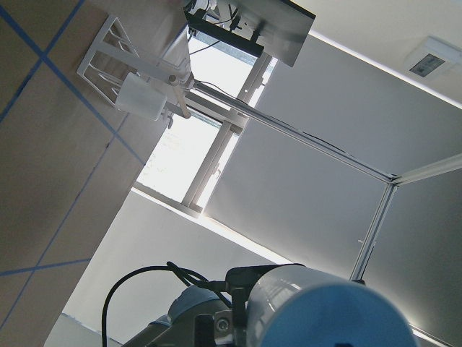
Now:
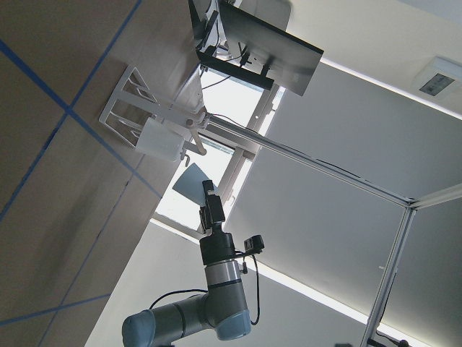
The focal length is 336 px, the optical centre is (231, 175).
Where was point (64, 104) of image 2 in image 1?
[38, 49]
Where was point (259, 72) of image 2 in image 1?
[249, 38]
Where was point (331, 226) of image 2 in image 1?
[315, 203]
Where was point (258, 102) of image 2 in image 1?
[248, 75]
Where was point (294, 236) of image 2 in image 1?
[277, 211]
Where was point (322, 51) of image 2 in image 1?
[313, 16]
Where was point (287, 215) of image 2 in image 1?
[272, 190]
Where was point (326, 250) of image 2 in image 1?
[308, 226]
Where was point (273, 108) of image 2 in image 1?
[263, 83]
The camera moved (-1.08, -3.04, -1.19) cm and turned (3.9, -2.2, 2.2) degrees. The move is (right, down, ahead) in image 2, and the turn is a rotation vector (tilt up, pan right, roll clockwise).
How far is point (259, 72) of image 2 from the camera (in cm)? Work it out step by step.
Match in image 1: (249, 38)
Lens distortion: small
Corrected for the turn = (249, 38) rotated by (-3.9, 2.2, -2.2) degrees = (257, 63)
Shift in y = 63 - 72 = -9 px, too small to triangulate
Depth by eye ≈ 128.7 cm
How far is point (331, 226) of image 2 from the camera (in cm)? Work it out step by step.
Match in image 1: (315, 203)
Lens distortion: small
Corrected for the turn = (315, 203) rotated by (-3.9, 2.2, -2.2) degrees = (331, 223)
Shift in y = 223 - 226 = -3 px, too small to triangulate
Depth by eye ≈ 254.3 cm
